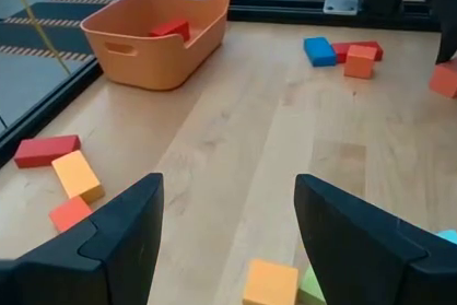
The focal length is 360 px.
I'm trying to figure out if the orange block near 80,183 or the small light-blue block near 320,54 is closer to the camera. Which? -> the orange block
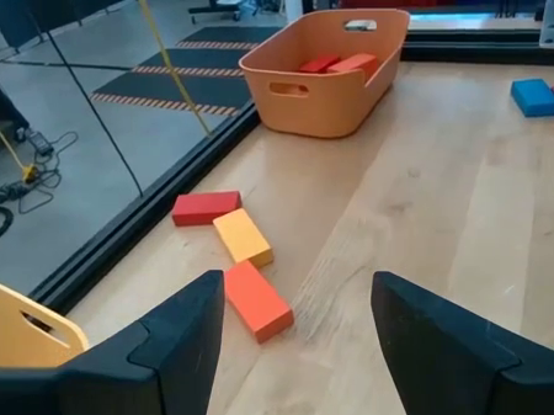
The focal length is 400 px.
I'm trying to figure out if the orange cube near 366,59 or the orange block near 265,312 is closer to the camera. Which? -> the orange block
